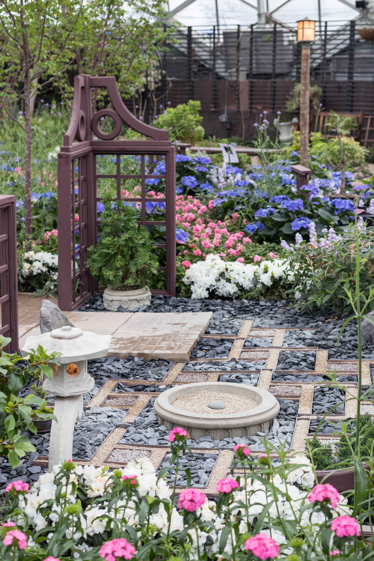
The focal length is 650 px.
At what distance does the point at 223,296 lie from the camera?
5.39 m

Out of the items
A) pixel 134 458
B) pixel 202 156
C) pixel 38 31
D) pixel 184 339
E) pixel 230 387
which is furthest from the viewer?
pixel 202 156

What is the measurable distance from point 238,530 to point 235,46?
17648 mm

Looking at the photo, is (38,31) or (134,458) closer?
(134,458)

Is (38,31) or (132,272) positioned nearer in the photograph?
(132,272)

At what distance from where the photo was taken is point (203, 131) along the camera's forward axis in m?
12.1

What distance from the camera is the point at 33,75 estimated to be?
609 centimetres

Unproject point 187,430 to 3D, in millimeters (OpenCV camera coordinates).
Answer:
(4, 674, 2904)

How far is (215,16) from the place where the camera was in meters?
18.2

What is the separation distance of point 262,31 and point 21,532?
702 inches

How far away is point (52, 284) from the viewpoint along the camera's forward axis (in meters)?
5.37

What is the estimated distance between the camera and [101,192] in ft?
20.0

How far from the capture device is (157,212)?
5926mm

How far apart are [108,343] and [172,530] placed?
77cm

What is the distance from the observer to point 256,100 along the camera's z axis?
688 inches

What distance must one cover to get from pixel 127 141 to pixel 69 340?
126 inches

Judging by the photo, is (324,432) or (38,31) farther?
(38,31)

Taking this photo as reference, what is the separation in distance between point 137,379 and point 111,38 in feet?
21.5

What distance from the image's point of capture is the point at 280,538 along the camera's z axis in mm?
1880

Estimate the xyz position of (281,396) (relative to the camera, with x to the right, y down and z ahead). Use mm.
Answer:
(490, 607, 3361)

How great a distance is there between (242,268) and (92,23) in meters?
4.38

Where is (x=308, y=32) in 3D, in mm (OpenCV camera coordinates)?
(1528, -3112, 8102)

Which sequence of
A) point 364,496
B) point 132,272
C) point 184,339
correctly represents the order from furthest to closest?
1. point 132,272
2. point 184,339
3. point 364,496
